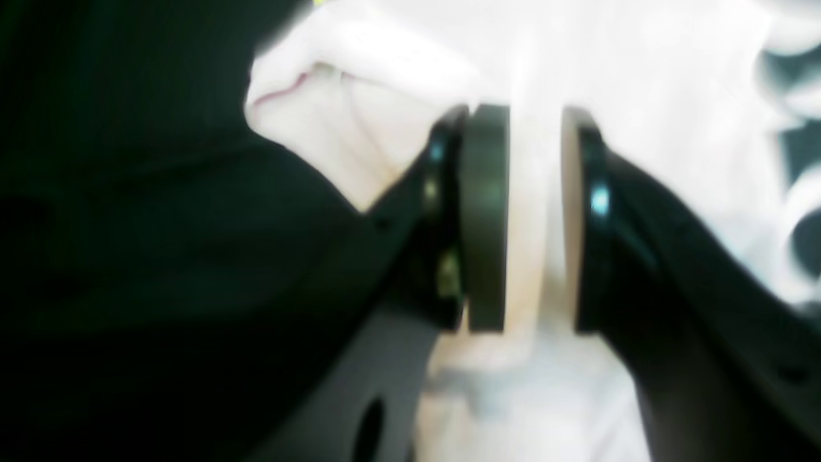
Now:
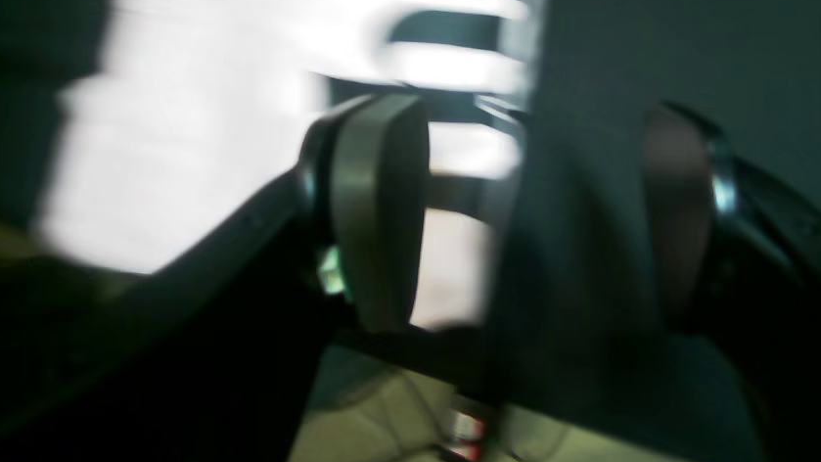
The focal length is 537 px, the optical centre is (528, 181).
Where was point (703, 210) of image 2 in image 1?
on the gripper
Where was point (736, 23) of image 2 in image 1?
out of view
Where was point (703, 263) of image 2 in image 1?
on the gripper
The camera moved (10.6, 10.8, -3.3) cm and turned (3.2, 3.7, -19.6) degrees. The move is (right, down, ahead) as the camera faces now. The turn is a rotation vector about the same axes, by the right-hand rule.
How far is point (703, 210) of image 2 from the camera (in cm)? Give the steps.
Match in image 1: it moves with the camera, so can't triangulate
Depth by eye ≈ 8.1 cm
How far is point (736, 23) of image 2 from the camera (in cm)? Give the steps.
Match in image 1: out of view, so can't triangulate
Depth by eye ≈ 20.7 cm
